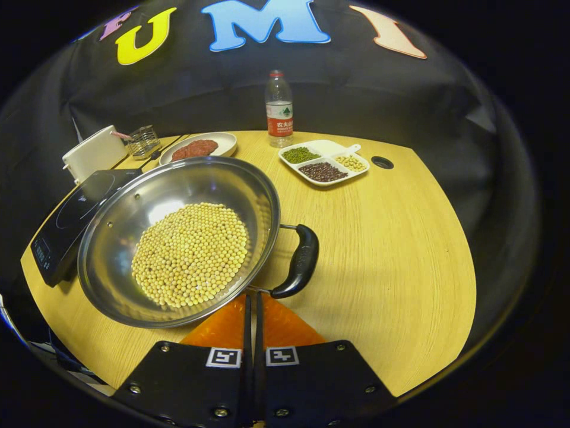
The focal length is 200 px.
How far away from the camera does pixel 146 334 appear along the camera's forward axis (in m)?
0.135

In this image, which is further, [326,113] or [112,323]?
[326,113]

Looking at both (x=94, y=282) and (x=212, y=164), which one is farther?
(x=212, y=164)

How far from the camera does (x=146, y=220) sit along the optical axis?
237mm

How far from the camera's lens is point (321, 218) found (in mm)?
275

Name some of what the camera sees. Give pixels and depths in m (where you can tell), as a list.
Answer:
- pot handle (298, 263)
- wooden table (392, 249): 0.229 m
- steel pot (178, 238): 0.225 m
- induction cooktop (68, 223)

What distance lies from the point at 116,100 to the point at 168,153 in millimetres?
514

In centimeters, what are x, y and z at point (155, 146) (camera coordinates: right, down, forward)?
(-41.1, -26.1, 48.1)

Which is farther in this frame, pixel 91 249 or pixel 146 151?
pixel 146 151

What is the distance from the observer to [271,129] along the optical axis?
1.363 ft

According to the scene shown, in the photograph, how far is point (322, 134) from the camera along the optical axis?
513 millimetres

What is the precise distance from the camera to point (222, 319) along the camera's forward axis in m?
0.096

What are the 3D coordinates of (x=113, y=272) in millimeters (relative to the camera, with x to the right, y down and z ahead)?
(-215, 86, 157)

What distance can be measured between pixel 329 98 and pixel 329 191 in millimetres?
335

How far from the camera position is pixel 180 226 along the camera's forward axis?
0.239 m

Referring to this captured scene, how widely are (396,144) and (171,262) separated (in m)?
0.638

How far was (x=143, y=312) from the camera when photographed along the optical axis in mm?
126

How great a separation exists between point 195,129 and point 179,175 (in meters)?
0.420
